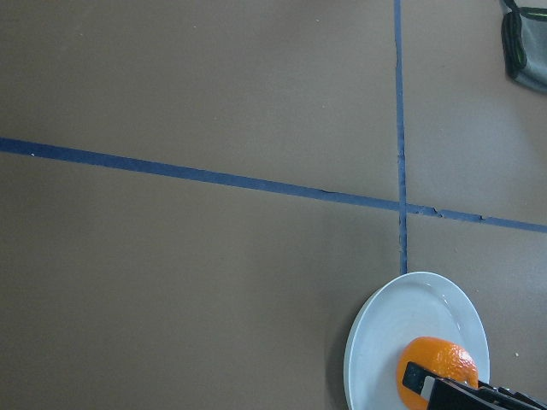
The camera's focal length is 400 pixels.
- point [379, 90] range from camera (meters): 0.443
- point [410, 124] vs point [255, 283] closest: point [255, 283]
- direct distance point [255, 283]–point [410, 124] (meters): 0.262
